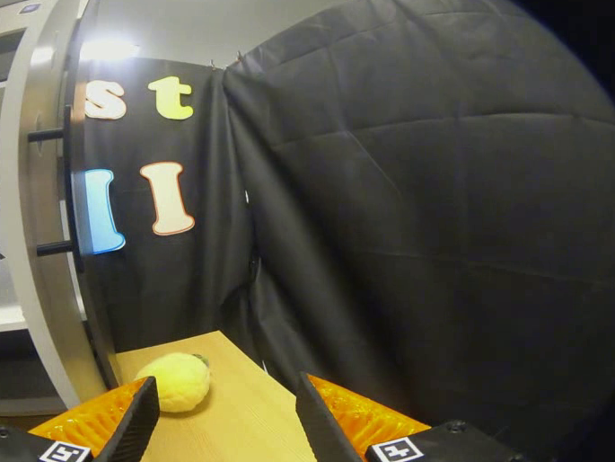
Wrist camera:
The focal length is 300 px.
Tell me the distance from the viewpoint to the yellow plush toy near (178, 380).
=> 49.1 cm.
Which one is closer up, point (140, 333) or point (4, 291)?
=> Point (4, 291).
What distance separates point (385, 275) from the camera?
=> 75.3 cm.
